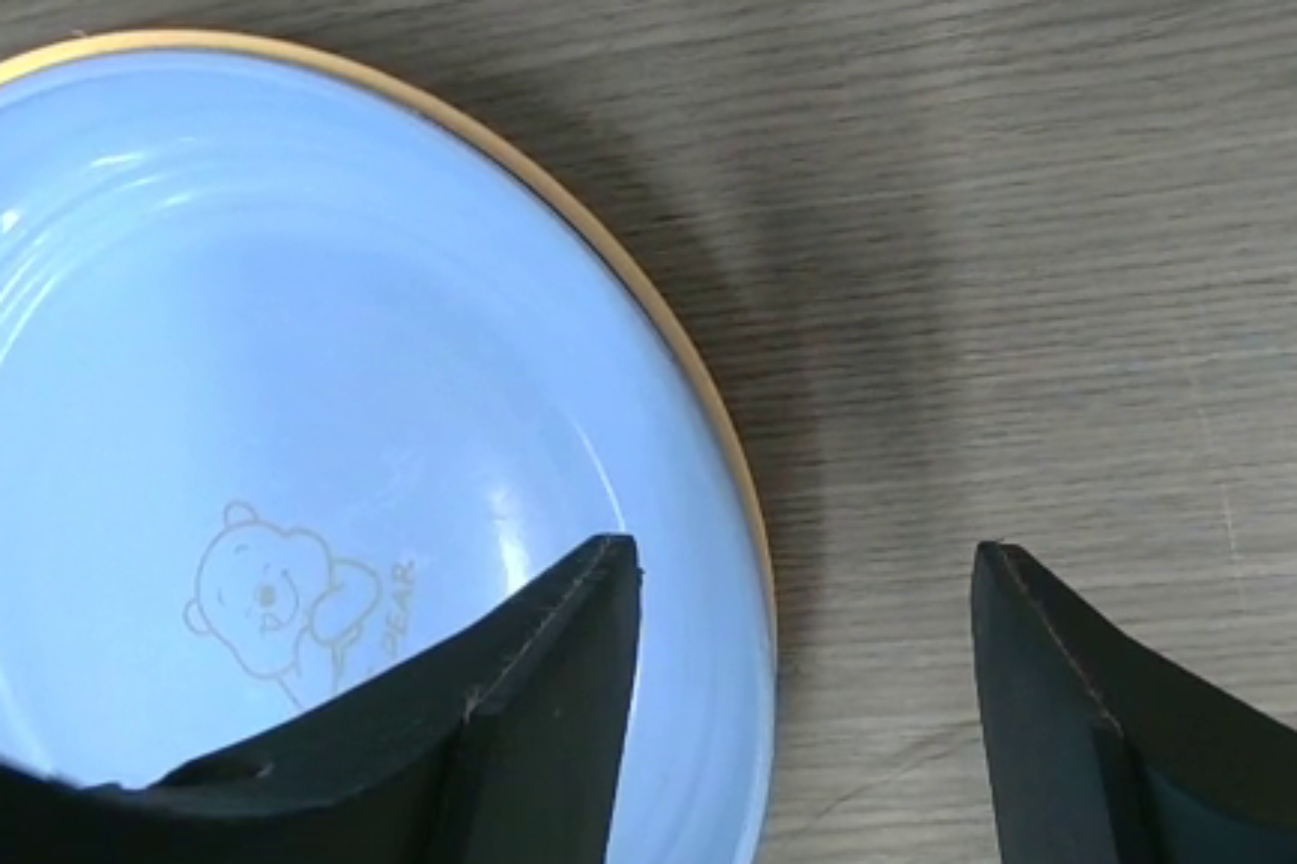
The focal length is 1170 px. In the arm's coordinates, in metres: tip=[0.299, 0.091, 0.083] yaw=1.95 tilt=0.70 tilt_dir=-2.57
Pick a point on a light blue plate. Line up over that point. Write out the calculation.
Light blue plate: at (249, 381)
Spot straight below the gripper: (862, 454)
Gap right in the picture ≈ -0.112 m
Gap up in the picture ≈ 0.012 m
Picture right, in the arm's axes = (cos(yaw), sin(yaw)) = (cos(1.95), sin(1.95)) = (-0.370, 0.929)
Picture up, in the arm's axes = (-sin(yaw), cos(yaw)) = (-0.929, -0.370)
Move = gap right · picture right + gap up · picture up = -0.112 · (-0.370, 0.929) + 0.012 · (-0.929, -0.370) = (0.030, -0.108) m
Target = tip + move = (0.299, 0.091) + (0.030, -0.108) = (0.329, -0.017) m
Distance to move = √(0.030² + (-0.108)²) = 0.112 m
Lined up already (within 0.02 m)? 0.112 ≥ 0.02, so no
